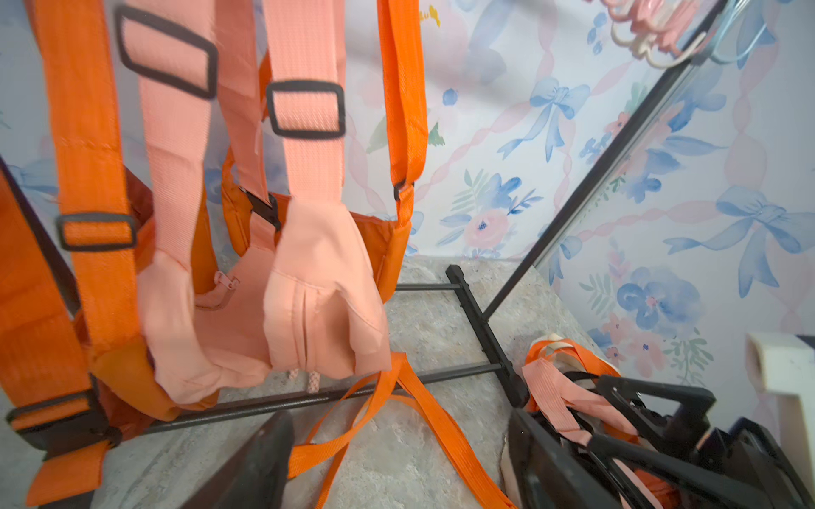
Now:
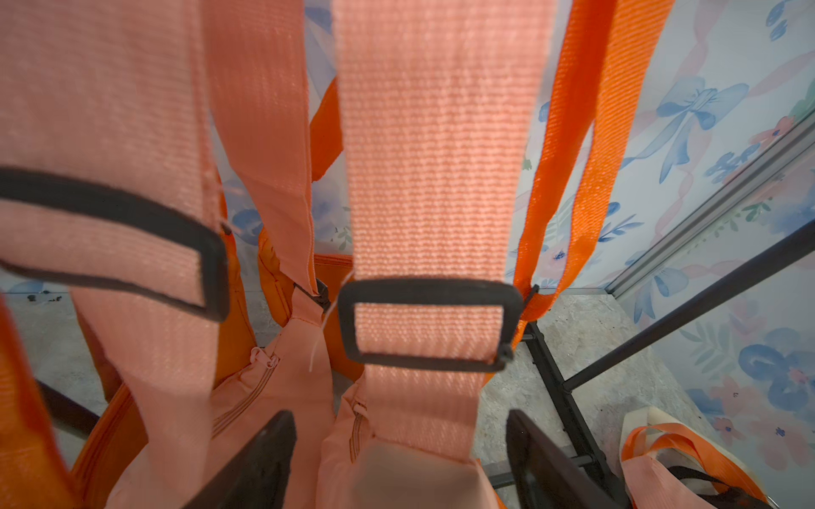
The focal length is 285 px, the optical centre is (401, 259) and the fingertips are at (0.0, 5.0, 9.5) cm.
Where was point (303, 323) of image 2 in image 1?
[259, 251]
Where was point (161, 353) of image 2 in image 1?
[176, 126]
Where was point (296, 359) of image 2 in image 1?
[253, 282]
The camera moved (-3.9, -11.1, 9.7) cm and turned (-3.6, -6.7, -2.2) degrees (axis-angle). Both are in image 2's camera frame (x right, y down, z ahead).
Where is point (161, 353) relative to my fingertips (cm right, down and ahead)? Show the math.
In image 1: (176, 126)
Lens distortion: small, but non-square pixels can throw off triangulation
Depth by eye ≈ 8.0 cm
Right of the camera ≈ -6.8 cm
Down from the camera ≈ 2.5 cm
From the fingertips = (right, down, depth) − fingertips = (-6.8, 2.5, 8.0) − (0.0, 5.0, 9.5) = (-6.8, -2.5, -1.5) cm
Would closing now pinch that exact spot? no
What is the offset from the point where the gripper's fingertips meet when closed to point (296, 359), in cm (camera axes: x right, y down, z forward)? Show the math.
In image 1: (253, 282)
Lens distortion: small
Without the rotation = (253, 282) rotated by (3.6, 6.7, 2.2) degrees = (293, 259)
Shift in y = 259 − 359 = -100 px
Pixels from centre = 259 − 259 = 0 px
Depth = (focal length × move down − pixels from centre × move ahead) ÷ shift = (285 × (-11.1) − 0 × 9.7) ÷ (-100) = (-3163.5 − 0) ÷ (-100) = -3163.5 ÷ (-100) = 31.6 cm
Right of the camera ≈ -11.7 cm
Down from the camera ≈ 10.4 cm
From the fingertips = (right, down, depth) − fingertips = (-11.7, 10.4, 31.6) − (0.0, 5.0, 9.5) = (-11.7, 5.4, 22.1) cm
Would closing now pinch that exact spot? no
